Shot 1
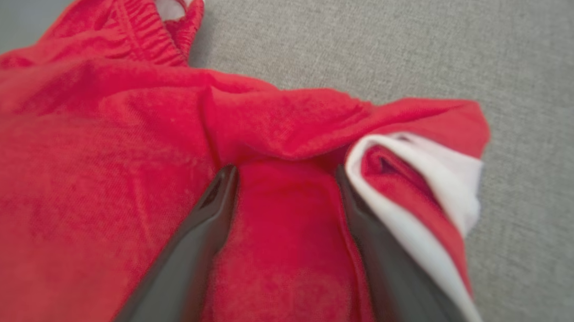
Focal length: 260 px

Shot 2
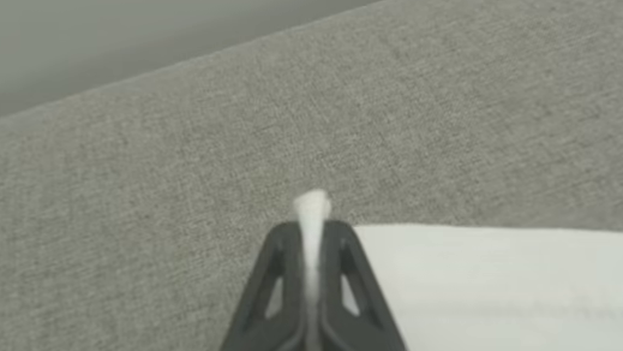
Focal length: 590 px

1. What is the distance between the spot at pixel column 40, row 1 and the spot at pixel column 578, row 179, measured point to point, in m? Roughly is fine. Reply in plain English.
approx 0.39 m
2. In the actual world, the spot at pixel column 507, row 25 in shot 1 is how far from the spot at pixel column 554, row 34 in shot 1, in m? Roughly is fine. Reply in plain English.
It's about 0.02 m.
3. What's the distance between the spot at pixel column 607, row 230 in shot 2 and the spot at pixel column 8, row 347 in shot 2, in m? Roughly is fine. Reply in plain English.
0.14 m or so.
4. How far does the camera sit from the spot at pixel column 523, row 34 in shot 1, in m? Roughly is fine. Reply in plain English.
Roughly 0.10 m.
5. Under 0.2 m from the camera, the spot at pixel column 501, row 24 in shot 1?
Yep
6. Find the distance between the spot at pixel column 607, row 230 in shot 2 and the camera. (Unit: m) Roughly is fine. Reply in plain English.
0.13 m.
